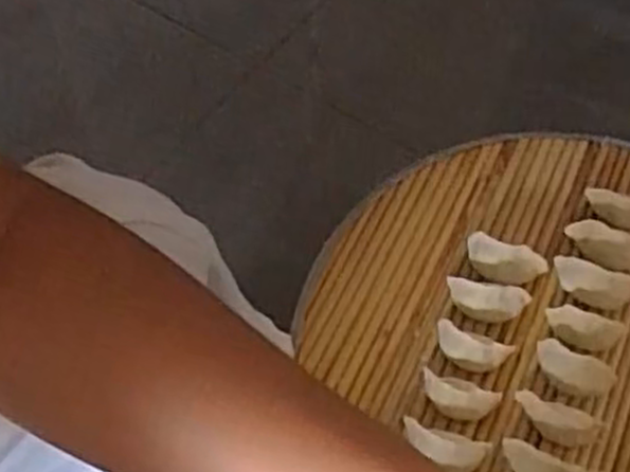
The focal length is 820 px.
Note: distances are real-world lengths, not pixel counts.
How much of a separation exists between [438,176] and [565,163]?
98 mm

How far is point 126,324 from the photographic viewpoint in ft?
0.88

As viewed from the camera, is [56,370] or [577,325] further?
[577,325]

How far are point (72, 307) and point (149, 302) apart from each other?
24mm

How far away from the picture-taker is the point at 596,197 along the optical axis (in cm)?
61.8

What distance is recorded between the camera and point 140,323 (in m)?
0.27

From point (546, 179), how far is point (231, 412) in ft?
1.42

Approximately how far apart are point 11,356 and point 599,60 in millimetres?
730

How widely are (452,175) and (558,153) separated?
83mm

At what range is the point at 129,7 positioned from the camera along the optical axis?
0.77m

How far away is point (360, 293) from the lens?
0.62 metres

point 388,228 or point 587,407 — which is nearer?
point 587,407

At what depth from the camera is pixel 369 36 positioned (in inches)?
34.89

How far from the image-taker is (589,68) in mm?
851

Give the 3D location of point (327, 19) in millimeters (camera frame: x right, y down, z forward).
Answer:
(14, -232, 879)

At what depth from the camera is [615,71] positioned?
84.3cm

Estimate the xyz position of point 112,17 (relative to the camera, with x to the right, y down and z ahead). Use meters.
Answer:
(-0.189, -0.204, 0.773)

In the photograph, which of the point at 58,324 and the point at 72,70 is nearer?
the point at 58,324

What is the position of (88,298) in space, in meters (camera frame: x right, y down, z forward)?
(-0.074, 0.020, 0.269)

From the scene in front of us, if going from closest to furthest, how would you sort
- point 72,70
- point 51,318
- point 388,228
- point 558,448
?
point 51,318 → point 558,448 → point 388,228 → point 72,70

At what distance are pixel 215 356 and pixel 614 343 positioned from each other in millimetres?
397

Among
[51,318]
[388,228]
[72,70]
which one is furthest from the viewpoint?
[72,70]

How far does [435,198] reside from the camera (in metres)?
0.64
